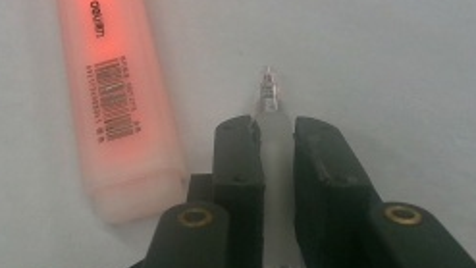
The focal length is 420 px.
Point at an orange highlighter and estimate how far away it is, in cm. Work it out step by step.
Position in the image: (132, 160)
Edges: (68, 77), (155, 60)
Apparent size = sqrt((155 - 68)^2 + (77 - 60)^2) = 89 px
Actual size ≈ 2.3 cm
Distance from the camera = focal length * actual size / apparent size = 420 * 2.3 / 89 = 10.9 cm
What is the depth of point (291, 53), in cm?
12.7
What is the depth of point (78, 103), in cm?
10.8
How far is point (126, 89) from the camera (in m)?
0.107
